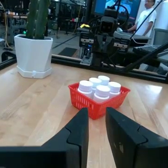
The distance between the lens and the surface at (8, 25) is 176 inches.
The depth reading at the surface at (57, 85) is 21 inches.
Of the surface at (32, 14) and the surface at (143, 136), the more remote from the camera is the surface at (32, 14).
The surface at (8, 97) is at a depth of 16 inches.
